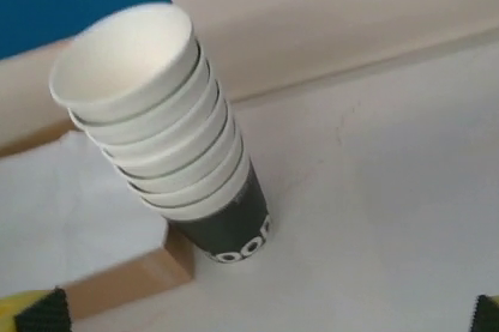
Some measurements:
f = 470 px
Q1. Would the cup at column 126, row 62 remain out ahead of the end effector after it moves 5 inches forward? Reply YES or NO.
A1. YES.

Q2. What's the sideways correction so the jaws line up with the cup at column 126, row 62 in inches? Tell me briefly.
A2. Should be 3.6 inches left.

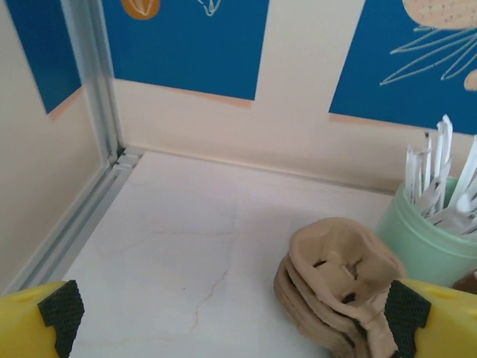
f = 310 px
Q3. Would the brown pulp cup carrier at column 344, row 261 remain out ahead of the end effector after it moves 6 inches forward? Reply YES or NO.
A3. YES.

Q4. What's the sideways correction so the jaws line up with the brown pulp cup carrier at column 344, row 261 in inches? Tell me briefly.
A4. Should be 5.3 inches right.

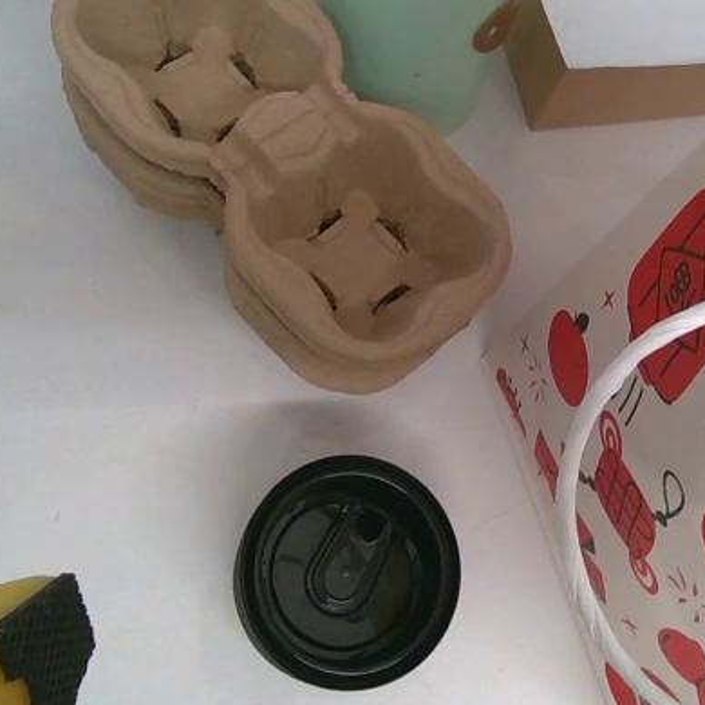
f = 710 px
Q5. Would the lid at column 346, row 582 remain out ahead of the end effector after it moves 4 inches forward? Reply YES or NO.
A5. YES.

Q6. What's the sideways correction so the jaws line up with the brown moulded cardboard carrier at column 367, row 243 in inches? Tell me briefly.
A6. Should be 1.1 inches left.

